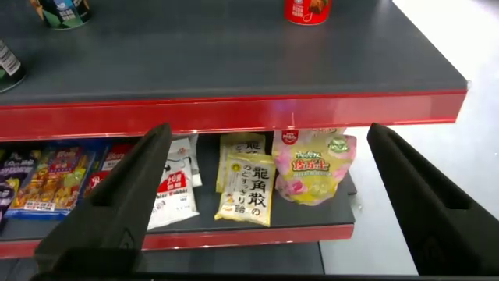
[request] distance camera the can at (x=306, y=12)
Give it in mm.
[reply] I'd say 359 millimetres.
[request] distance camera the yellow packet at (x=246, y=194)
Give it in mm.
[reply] I'd say 636 millimetres.
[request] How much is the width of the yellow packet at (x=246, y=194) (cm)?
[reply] Approximately 11.8 centimetres.
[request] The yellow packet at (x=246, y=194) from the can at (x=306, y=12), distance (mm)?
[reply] approx 427 millimetres
